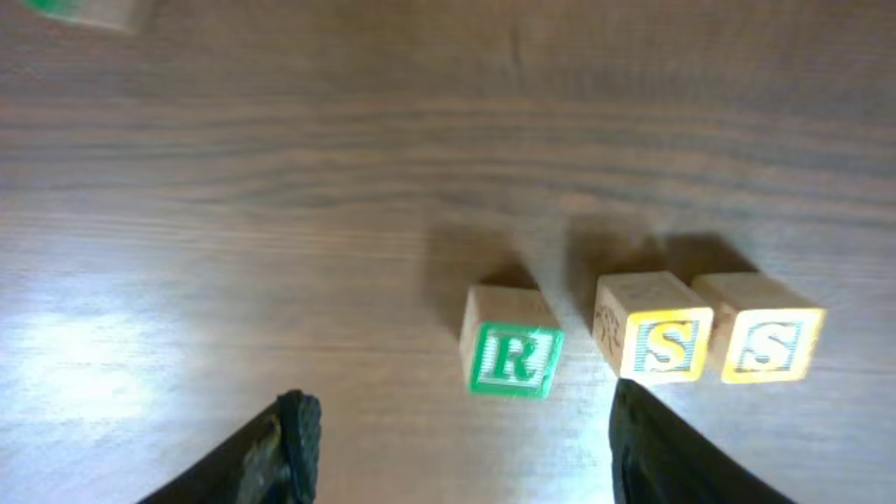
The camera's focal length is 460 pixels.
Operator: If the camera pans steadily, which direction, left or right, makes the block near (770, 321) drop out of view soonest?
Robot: left
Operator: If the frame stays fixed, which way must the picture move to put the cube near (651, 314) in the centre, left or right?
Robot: left
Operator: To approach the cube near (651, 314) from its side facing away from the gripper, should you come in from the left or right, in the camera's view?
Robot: right
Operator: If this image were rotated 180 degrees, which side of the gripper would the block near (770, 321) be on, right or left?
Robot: left
